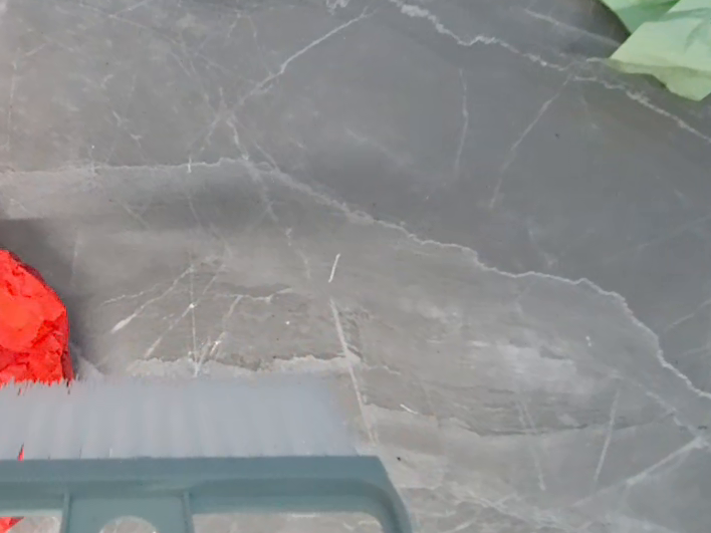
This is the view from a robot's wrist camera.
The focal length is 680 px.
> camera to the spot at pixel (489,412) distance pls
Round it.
~0.27 metres.
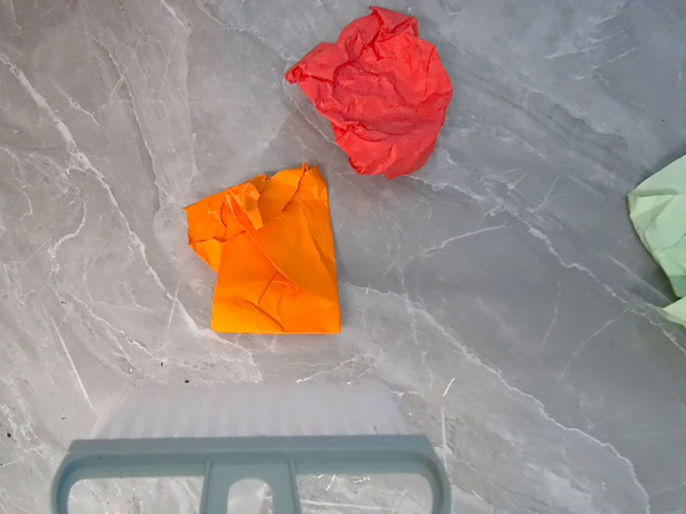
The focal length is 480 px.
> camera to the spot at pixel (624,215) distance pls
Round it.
~0.34 metres.
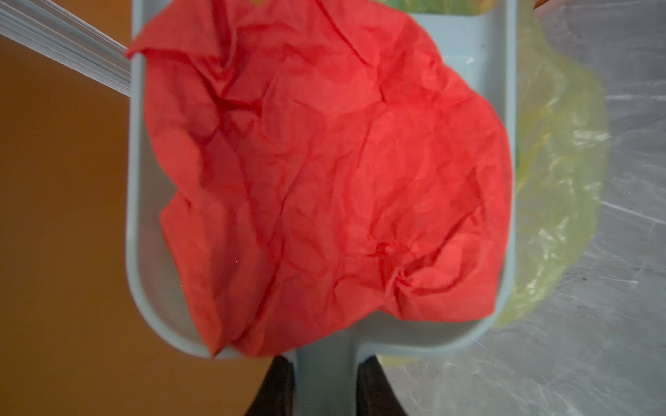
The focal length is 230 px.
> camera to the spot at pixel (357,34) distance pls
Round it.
~0.08 metres.
